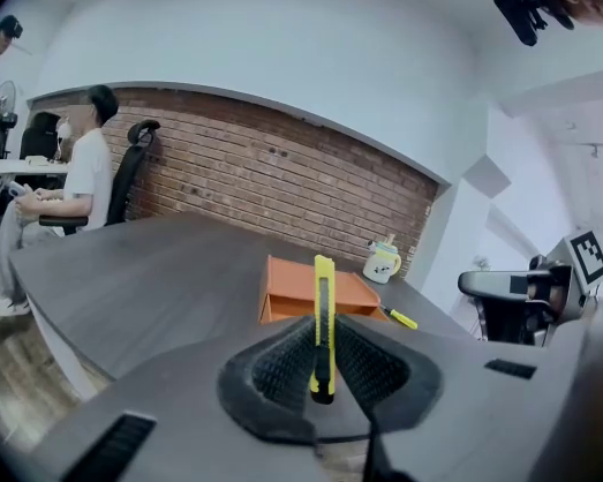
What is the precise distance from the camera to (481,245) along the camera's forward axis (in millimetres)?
1028

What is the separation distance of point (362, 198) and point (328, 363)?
0.999 meters

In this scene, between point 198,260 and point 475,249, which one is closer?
point 198,260

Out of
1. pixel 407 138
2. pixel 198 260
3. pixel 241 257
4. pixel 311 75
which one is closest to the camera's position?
pixel 198 260

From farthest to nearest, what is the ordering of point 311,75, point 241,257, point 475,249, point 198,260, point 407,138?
1. point 475,249
2. point 407,138
3. point 311,75
4. point 241,257
5. point 198,260

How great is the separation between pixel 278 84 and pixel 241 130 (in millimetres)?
320

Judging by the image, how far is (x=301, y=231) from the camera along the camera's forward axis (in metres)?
1.008

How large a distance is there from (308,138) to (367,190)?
1.505 feet

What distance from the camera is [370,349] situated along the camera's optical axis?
7.2cm

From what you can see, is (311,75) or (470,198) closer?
(311,75)

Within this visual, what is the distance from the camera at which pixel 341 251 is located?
1.050 metres

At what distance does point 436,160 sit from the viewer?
0.807 metres

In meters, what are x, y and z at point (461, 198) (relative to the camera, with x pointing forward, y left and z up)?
(0.803, -0.991, 0.254)

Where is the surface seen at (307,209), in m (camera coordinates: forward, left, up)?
(0.979, -0.031, 0.181)

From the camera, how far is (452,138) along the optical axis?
2.529ft

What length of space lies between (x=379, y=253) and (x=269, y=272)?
0.506m

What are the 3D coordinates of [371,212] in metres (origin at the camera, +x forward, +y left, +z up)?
(1.000, -0.430, 0.172)

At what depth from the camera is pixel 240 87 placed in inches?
27.30

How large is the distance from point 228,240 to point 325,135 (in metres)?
0.760

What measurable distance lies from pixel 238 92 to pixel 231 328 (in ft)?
3.361

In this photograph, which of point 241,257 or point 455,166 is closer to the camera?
point 241,257

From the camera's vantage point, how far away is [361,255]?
3.488 feet

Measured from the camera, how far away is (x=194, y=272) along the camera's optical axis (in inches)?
14.66
